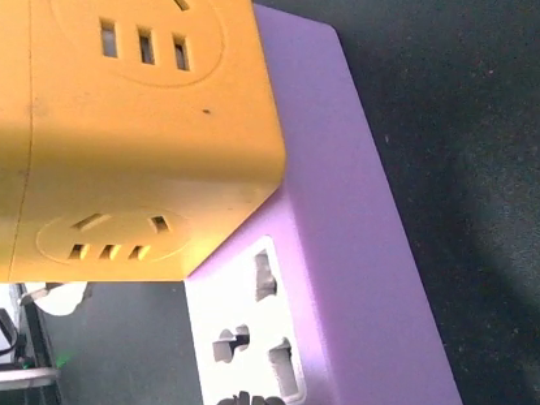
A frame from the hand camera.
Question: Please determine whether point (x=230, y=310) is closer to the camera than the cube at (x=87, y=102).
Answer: nope

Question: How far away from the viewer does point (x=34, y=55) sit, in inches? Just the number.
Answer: 2.9

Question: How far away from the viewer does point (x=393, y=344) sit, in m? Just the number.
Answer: 0.094

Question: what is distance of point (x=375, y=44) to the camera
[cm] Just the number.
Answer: 12.7

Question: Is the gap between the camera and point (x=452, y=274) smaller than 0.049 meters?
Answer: nope

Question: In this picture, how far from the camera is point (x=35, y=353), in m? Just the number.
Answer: 0.399

